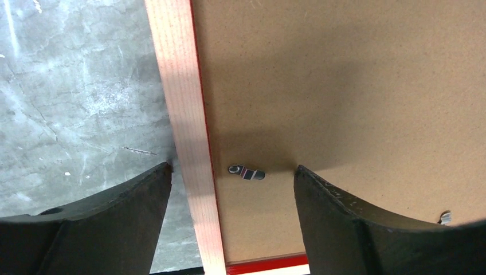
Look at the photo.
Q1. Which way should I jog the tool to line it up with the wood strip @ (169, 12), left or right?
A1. left

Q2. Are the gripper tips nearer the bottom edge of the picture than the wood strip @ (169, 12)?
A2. yes

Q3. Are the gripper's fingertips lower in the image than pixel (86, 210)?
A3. no

